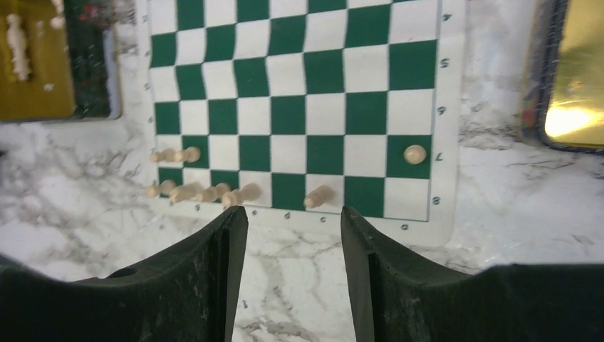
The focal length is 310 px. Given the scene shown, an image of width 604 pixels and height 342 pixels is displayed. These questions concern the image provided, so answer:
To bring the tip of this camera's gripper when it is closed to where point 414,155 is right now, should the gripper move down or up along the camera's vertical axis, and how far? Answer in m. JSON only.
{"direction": "up", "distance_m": 0.033}

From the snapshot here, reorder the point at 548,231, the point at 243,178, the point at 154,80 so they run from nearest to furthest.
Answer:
the point at 548,231, the point at 243,178, the point at 154,80

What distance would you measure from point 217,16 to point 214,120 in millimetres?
104

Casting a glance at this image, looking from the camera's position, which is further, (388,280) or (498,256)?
(498,256)

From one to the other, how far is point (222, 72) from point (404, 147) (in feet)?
0.635

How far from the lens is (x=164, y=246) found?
376mm

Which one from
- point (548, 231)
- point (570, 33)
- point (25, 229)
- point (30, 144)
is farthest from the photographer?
point (25, 229)

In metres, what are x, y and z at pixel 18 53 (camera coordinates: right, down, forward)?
(-0.373, -0.156, 0.400)

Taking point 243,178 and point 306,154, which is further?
point 243,178

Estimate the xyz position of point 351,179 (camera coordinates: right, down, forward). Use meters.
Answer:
(0.043, 0.005, 0.282)

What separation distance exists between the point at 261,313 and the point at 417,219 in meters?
0.198

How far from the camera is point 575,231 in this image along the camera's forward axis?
229 mm

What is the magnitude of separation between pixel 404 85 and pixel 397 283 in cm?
22.9

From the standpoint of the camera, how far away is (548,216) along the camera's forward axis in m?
0.233

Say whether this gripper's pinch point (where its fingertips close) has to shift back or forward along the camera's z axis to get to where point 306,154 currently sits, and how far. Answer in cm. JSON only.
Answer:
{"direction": "forward", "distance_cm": 14.5}

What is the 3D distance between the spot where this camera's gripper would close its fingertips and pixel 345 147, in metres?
0.144

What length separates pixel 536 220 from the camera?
0.236m

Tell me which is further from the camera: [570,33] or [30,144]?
[30,144]

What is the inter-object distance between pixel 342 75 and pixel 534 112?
144 mm

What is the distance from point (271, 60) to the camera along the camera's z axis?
0.962 ft

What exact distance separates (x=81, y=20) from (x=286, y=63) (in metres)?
0.229

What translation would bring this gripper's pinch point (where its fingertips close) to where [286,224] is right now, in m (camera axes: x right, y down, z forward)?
(-0.012, 0.033, 0.163)

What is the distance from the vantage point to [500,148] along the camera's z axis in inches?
9.39

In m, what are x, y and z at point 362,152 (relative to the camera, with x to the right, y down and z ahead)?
(0.052, -0.019, 0.275)

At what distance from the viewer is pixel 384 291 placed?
6.5 cm

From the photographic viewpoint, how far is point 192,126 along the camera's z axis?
1.103 ft

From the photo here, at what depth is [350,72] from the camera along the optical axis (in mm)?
269
